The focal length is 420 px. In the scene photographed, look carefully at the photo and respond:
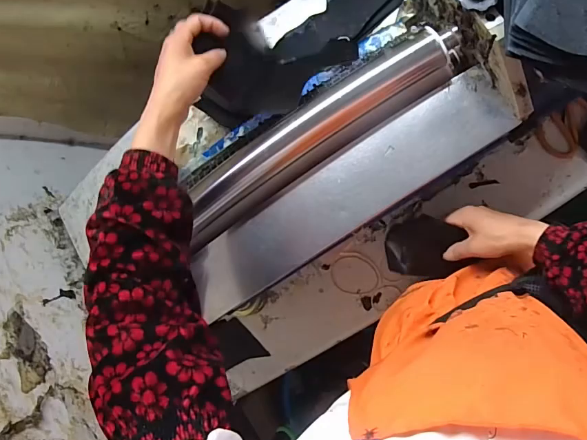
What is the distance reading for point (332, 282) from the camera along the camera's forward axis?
25.82 inches

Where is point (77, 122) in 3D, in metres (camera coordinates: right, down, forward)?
(-0.546, -0.239, 0.935)

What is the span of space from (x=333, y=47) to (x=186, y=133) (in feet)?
0.918

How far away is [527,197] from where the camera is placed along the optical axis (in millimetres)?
561

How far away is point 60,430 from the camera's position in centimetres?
58.2

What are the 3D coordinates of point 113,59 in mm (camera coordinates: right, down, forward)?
(-402, -338, 806)

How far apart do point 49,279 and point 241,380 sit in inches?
17.48

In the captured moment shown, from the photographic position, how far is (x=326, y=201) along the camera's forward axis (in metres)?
0.480

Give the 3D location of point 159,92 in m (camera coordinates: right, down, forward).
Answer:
(-0.137, -0.125, 0.393)

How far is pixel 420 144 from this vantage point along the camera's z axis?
44.5cm

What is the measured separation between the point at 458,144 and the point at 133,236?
34.3 cm

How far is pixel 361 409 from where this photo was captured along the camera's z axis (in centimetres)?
24.0

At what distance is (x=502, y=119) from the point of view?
0.420 meters

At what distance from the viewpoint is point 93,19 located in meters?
0.668

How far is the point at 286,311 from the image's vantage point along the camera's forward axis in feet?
2.211
